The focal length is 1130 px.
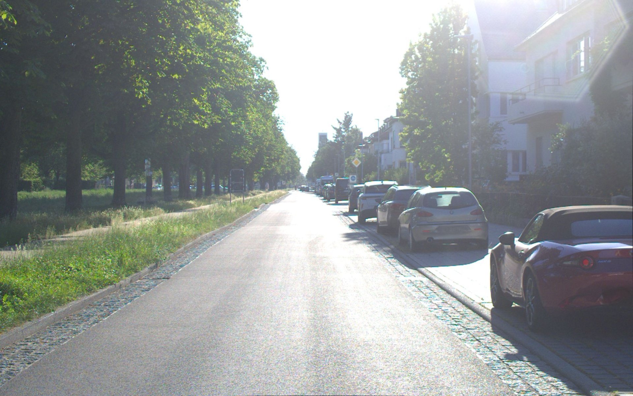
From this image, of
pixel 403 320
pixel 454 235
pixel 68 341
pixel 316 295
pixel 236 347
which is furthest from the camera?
pixel 454 235

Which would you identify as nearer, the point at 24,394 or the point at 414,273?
the point at 24,394

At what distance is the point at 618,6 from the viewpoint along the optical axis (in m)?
34.7

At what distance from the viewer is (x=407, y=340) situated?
433 inches

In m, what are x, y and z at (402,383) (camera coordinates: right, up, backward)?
(0.68, -1.45, -8.69)

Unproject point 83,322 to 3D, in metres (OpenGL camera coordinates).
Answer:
(-2.66, -1.46, -13.02)

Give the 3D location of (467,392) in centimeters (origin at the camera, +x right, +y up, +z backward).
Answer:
(114, -146, -838)

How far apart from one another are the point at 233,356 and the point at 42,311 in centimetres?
376

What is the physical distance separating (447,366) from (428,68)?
48082 mm

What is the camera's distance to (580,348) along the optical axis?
33.8 ft

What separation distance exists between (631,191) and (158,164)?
4092 centimetres

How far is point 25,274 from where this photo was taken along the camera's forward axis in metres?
15.5

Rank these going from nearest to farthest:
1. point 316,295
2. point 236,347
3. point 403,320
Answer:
point 236,347 < point 403,320 < point 316,295

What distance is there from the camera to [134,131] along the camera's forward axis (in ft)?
172

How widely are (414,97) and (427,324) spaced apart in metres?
47.8

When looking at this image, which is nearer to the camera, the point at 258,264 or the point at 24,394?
the point at 24,394

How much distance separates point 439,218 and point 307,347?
565 inches

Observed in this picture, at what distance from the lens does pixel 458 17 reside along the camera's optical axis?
57862mm

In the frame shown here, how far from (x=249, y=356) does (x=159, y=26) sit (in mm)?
20627

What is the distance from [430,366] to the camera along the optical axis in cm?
944

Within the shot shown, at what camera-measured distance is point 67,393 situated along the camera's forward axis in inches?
332

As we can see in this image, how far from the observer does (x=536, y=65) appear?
47.3m

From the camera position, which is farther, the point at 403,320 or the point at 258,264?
the point at 258,264
